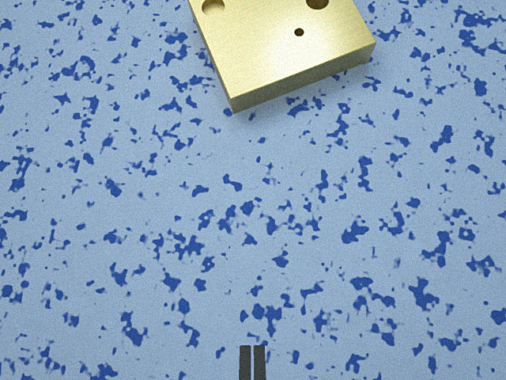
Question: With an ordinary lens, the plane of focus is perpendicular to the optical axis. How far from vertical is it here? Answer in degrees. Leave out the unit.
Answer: 76

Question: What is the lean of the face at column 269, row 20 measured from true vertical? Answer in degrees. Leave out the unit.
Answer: 90

